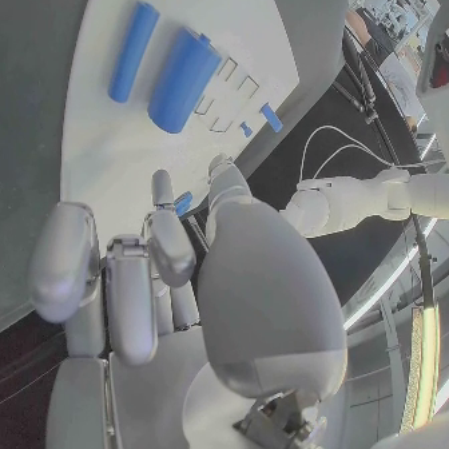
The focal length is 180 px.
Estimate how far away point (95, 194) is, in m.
0.165
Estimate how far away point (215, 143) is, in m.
0.273
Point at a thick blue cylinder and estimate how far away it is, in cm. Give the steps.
Position in the image: (191, 62)
Edges: (164, 128), (204, 35)
Span in the image = sqrt((204 - 164)^2 + (128 - 35)^2) = 101 px
True span: about 6.0 cm
Depth = focal length * true span / span in the image = 180 * 6.0 / 101 = 10.7 cm
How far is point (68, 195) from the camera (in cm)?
13.8
